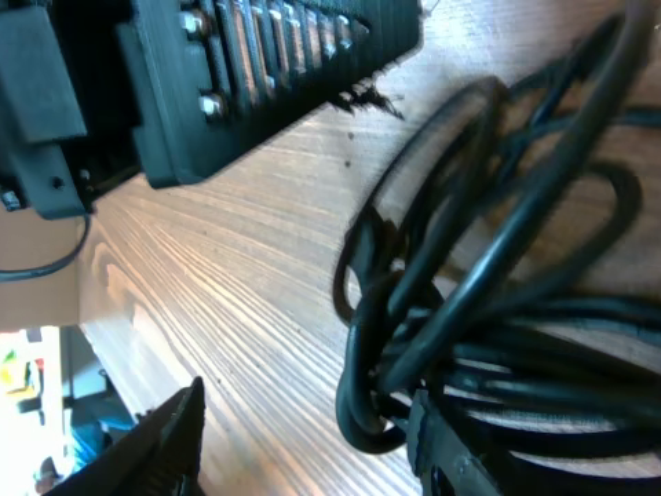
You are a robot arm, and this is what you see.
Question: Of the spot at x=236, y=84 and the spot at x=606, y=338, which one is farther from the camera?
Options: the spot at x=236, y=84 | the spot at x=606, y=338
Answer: the spot at x=606, y=338

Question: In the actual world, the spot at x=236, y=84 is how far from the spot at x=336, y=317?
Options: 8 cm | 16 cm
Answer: 16 cm

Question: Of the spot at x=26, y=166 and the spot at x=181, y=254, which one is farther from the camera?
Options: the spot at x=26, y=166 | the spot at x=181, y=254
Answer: the spot at x=181, y=254

